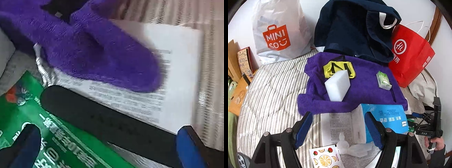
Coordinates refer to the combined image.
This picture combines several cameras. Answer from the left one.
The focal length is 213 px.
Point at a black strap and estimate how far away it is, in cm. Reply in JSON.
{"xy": [122, 126], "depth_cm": 12.8}
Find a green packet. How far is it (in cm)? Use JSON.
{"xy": [76, 165], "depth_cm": 11.5}
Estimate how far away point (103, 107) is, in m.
0.13
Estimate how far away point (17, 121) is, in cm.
13.2
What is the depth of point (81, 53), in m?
0.13
